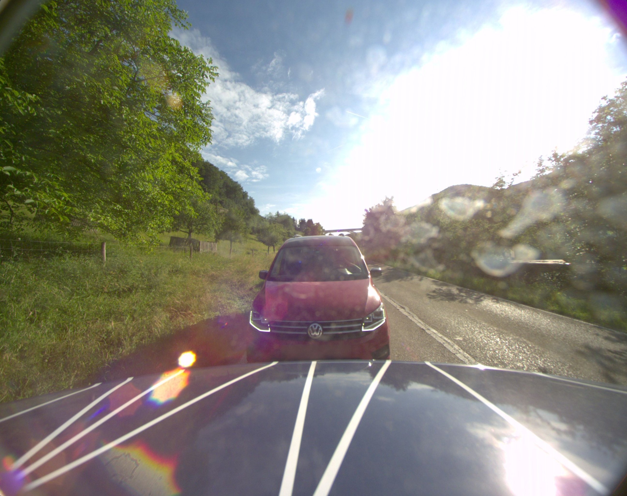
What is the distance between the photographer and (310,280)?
417 centimetres

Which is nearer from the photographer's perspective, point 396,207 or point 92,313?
point 92,313

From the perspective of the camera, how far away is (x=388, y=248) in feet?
80.5

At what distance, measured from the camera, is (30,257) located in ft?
20.4

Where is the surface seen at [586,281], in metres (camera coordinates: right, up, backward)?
(7.09, -0.80, -5.75)

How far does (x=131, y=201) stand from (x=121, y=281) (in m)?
4.01

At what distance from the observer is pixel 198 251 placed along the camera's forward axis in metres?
15.3

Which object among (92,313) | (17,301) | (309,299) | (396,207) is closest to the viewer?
(309,299)

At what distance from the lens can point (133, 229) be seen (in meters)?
6.94

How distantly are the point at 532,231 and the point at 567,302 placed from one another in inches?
154

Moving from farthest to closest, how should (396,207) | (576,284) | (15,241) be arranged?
1. (396,207)
2. (15,241)
3. (576,284)

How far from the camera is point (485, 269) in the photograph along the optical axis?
430 inches

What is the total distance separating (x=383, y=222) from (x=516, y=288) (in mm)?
25026

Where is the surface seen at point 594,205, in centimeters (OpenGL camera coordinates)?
(658, 107, -517)

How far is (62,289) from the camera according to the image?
4592 mm

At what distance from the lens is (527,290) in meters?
7.05

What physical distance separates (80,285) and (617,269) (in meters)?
13.1

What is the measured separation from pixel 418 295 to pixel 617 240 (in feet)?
15.1

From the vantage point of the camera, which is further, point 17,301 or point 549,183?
point 549,183

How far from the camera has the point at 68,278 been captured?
519cm

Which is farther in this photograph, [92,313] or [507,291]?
[507,291]

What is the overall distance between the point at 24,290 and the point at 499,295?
434 inches

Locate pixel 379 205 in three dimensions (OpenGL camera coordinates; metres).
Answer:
(9.37, 6.50, -31.98)
